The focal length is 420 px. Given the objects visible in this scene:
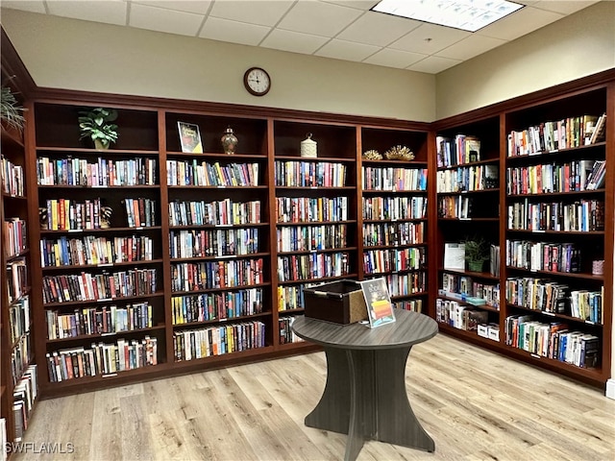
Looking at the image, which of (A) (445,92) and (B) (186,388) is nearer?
(B) (186,388)

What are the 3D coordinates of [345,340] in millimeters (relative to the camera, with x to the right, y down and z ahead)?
(185, 535, 2049)

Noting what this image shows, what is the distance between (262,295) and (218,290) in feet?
1.49

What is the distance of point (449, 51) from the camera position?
160 inches

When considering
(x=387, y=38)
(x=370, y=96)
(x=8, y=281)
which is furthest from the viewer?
(x=370, y=96)

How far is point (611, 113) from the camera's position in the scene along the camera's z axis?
298cm

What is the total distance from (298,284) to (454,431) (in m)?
1.96

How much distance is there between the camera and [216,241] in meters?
3.75

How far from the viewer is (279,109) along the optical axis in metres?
3.86

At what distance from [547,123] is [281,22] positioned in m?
2.32

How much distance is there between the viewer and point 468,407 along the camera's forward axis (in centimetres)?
292

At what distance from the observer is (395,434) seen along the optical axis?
94.9 inches

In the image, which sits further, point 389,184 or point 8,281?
point 389,184

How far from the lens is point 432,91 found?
477cm

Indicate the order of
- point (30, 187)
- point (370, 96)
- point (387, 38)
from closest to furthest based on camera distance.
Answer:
point (30, 187), point (387, 38), point (370, 96)

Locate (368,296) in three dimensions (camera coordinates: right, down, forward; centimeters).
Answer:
(34, 37, 235)

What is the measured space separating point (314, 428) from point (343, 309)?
909 millimetres

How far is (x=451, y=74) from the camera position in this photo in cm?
454

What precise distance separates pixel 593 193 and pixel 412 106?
2039 mm

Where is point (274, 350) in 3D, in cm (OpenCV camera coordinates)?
(-31, 112, 395)

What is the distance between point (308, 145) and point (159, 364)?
2392 mm

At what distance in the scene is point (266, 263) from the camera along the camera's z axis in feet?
13.1

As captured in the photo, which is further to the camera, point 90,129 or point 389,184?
point 389,184
